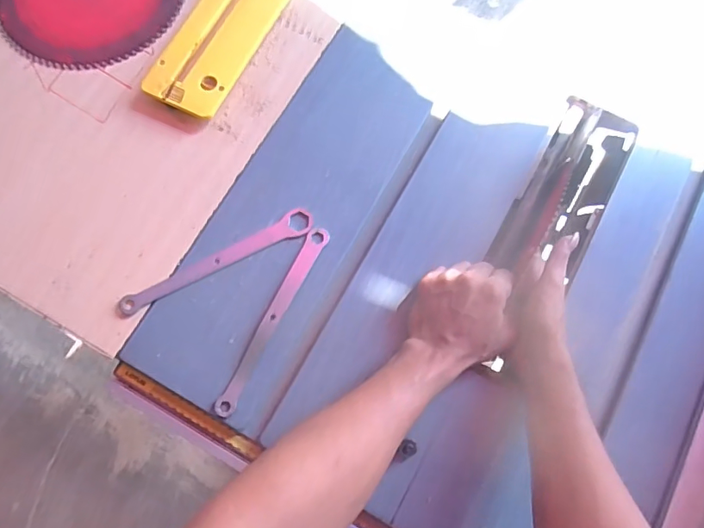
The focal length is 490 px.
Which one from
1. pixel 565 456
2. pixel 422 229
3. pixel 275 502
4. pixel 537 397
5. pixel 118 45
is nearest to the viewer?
pixel 275 502

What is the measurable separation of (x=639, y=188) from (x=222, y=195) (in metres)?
0.48

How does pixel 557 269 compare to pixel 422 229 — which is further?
pixel 422 229

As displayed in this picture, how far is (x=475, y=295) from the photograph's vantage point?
462mm

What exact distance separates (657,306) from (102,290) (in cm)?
59.7

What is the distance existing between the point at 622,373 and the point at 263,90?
0.51 m

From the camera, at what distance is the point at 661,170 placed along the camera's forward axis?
56.3cm

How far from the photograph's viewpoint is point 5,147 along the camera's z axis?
0.57 metres

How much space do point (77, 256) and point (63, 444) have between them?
0.95 meters

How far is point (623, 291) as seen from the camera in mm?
522

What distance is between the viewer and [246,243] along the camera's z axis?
539 millimetres

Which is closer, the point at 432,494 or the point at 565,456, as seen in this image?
the point at 565,456

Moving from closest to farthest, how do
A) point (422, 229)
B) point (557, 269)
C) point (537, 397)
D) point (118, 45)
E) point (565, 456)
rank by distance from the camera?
1. point (565, 456)
2. point (537, 397)
3. point (557, 269)
4. point (422, 229)
5. point (118, 45)

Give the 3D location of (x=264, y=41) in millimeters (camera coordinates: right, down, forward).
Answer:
(-108, -276, 605)

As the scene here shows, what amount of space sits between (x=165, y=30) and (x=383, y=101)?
0.954 ft

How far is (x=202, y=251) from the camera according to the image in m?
0.54

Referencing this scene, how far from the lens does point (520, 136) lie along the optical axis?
0.58 m

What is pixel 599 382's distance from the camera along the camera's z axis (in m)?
0.49

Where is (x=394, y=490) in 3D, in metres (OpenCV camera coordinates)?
(0.041, 0.219, 0.470)

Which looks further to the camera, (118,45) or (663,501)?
(118,45)

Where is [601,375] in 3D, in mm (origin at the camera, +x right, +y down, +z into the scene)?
(252, 113, 488)

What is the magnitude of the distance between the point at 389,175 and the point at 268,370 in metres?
0.26

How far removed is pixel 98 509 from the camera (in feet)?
3.96
